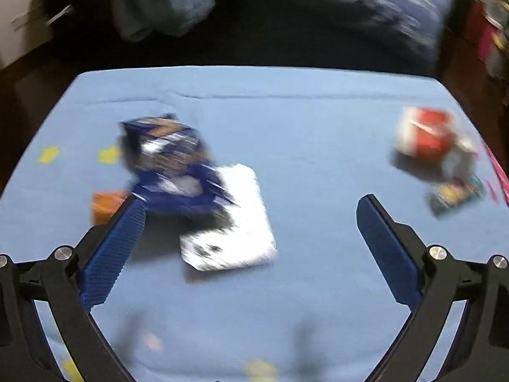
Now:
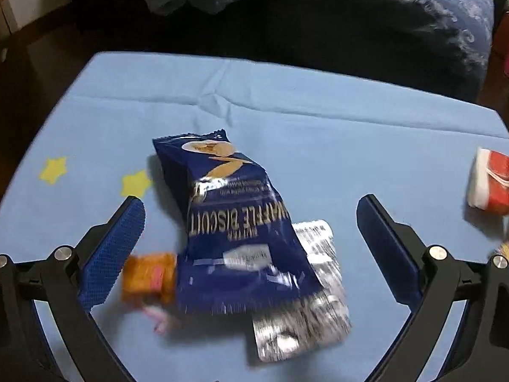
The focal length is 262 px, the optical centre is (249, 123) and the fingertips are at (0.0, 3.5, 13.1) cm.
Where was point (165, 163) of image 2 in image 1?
[130, 138]
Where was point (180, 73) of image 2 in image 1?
[142, 80]
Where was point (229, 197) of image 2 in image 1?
[169, 148]
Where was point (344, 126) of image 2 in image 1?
[272, 103]
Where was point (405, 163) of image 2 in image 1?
[328, 125]
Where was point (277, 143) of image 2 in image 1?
[214, 120]
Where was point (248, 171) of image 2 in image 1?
[184, 132]
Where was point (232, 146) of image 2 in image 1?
[177, 121]
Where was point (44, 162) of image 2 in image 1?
[40, 151]
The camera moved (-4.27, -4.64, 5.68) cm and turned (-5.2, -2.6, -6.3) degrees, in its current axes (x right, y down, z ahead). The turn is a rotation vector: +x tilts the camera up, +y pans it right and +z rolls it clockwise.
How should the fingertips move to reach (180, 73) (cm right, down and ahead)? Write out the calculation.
Match in image 1: (142, 80)
Lens distortion: too large to triangulate
Estimated depth ≈ 25.2 cm
Right of the camera ≈ -6.8 cm
Down from the camera ≈ -5.0 cm
Offset = (right, down, depth) - fingertips = (-6.8, -5.0, 25.2) - (0.0, 3.5, 13.1) = (-6.8, -8.5, 12.1) cm
Is that point where the fingertips would close? no
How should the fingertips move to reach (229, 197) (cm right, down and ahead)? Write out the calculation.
Match in image 1: (169, 148)
Lens distortion: small
Corrected for the turn = (169, 148) rotated by (5.2, 2.6, 6.3) degrees = (181, 116)
Shift in y = 116 - 197 = -81 px
Pixels from centre = 116 - 123 = -7 px
Depth = (focal length * move down - pixels from centre * move ahead) / shift = (262 * (-4.64) - (-7) * 5.68) / (-81) = (-1215.68 - (-39.76)) / (-81) = -1175.92 / (-81) = 14.5 cm
Right of the camera = (x - centre x) * depth / focal length = (229 - 249) * 14.5 / 262 = -1.1 cm
Down from the camera = (y - centre y) * depth / focal length = (197 - 123) * 14.5 / 262 = 4.1 cm
Offset = (right, down, depth) - fingertips = (-1.1, 4.1, 14.5) - (0.0, 3.5, 13.1) = (-1.1, 0.6, 1.4) cm
Is that point where the fingertips would close? maybe
